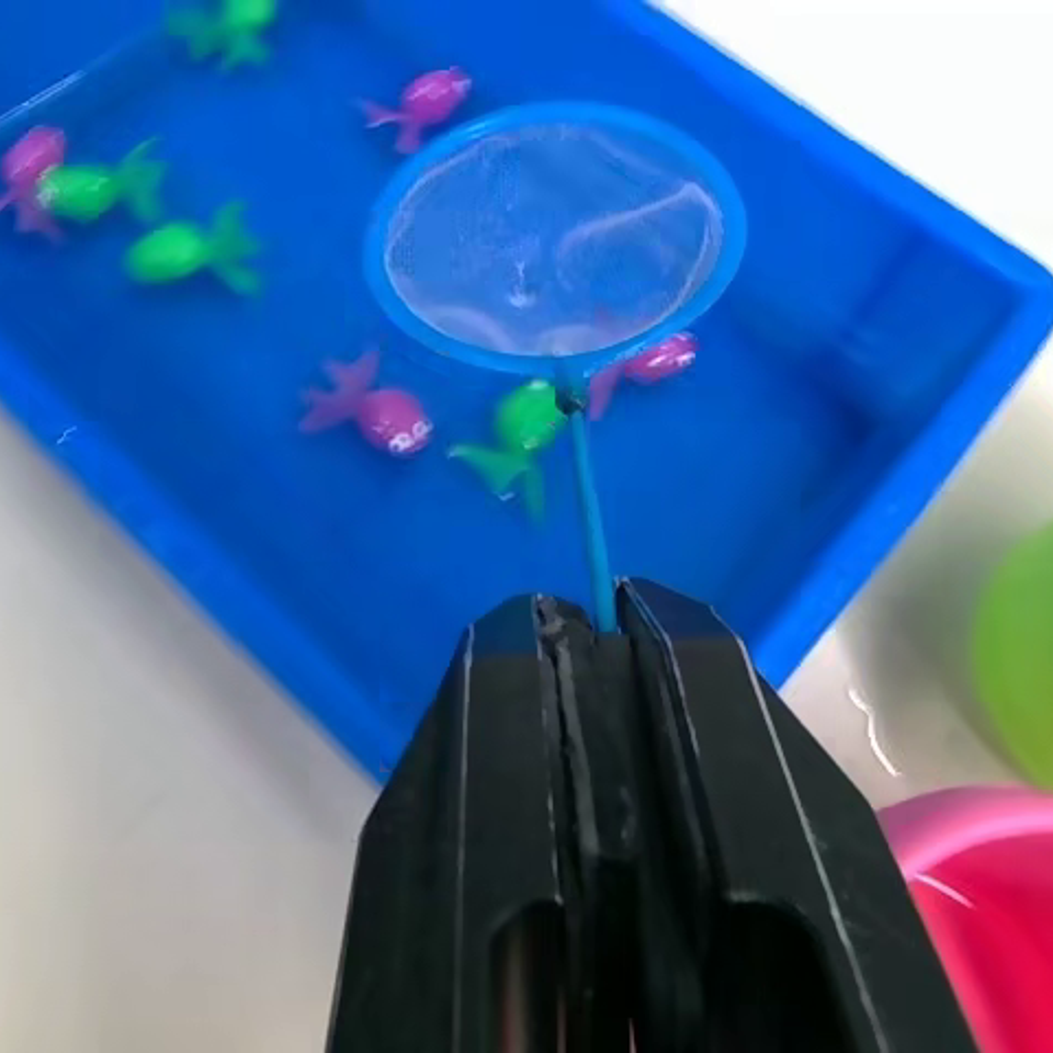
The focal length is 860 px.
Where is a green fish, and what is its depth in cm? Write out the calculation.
Location: (176, 251)
Opposite edges: (132, 247), (257, 247)
Apparent size = 257 - 132 = 125 px
Physical size ~ 3.6 cm
Distance = focal length * physical size / apparent size = 860 * 3.6 / 125 = 24.8 cm
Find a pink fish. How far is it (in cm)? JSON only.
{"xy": [659, 367], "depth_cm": 24.7}
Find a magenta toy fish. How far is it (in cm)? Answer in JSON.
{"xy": [391, 417], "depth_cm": 23.7}
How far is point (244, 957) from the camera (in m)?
0.206
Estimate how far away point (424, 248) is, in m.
0.177
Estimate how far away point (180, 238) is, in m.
0.254
